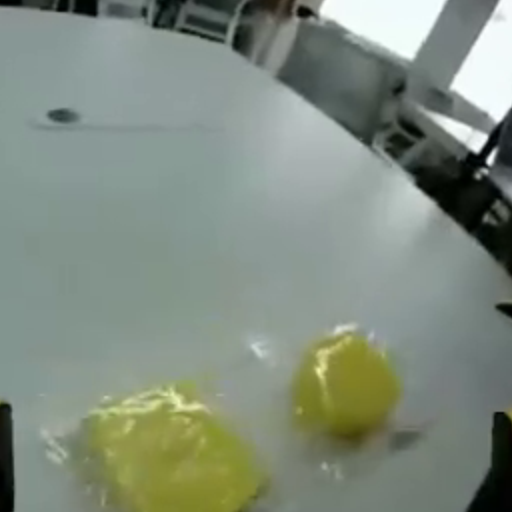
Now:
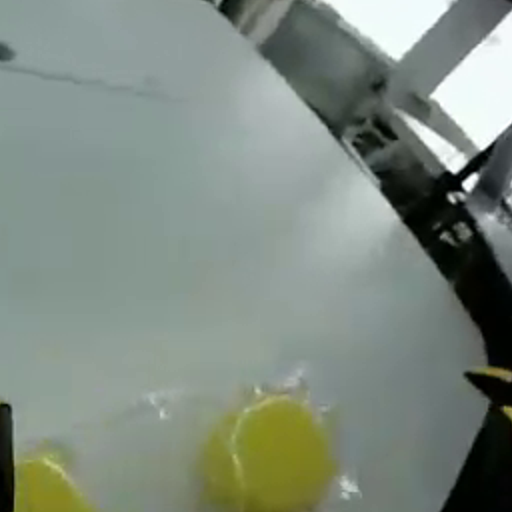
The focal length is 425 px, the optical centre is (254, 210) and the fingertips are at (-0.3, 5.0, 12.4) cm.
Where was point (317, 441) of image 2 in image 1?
[385, 370]
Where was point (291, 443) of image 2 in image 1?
[366, 371]
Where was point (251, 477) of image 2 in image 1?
[336, 399]
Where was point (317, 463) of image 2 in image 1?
[387, 387]
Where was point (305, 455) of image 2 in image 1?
[378, 380]
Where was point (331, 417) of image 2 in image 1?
[391, 352]
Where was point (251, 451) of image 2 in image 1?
[329, 372]
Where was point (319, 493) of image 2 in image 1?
[393, 410]
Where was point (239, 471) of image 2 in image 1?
[325, 395]
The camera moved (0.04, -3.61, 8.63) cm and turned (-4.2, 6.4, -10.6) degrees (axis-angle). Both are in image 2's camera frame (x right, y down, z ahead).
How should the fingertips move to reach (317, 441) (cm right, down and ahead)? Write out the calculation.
In image 1: (385, 370)
Lens distortion: too large to triangulate
Depth: about 23.8 cm
Right of the camera: about 4.0 cm
Down from the camera: about 14.6 cm
Offset = (right, down, depth) - fingertips = (4.0, 14.6, 23.8) - (-0.3, 5.0, 12.4) = (4.3, 9.6, 11.4) cm
Between the fingers? no
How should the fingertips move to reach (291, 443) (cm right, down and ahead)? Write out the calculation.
In image 1: (366, 371)
Lens distortion: too large to triangulate
Depth: about 22.5 cm
Right of the camera: about 2.2 cm
Down from the camera: about 13.8 cm
Offset = (right, down, depth) - fingertips = (2.2, 13.8, 22.5) - (-0.3, 5.0, 12.4) = (2.5, 8.8, 10.1) cm
Between the fingers? no
